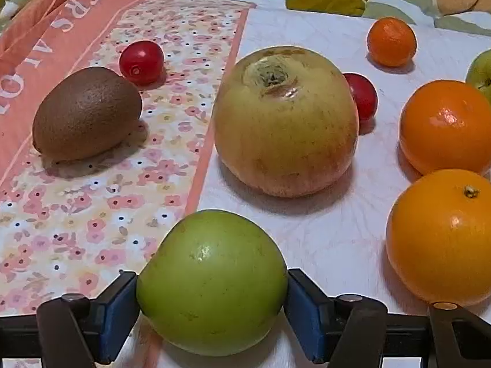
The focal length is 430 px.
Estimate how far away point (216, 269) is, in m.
0.127
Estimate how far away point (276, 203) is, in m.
0.210
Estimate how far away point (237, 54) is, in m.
0.304
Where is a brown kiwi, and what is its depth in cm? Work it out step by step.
Position in the image: (91, 109)
Opposite edges: (45, 156), (123, 78)
Size in pixels = √((123 - 45)² + (156 - 78)²) = 110 px
Real size ≈ 6.0 cm
Depth = focal length · real size / size in pixels = 430 · 6.0 / 110 = 23.5 cm
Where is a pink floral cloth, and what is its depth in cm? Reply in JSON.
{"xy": [66, 227], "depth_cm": 20.7}
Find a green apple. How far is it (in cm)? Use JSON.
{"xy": [211, 289], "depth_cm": 12.5}
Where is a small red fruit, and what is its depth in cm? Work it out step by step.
Position in the image: (143, 59)
Opposite edges: (119, 63), (163, 63)
Size in pixels = 163 - 119 = 44 px
Real size ≈ 2.9 cm
Depth = focal length · real size / size in pixels = 430 · 2.9 / 44 = 28.3 cm
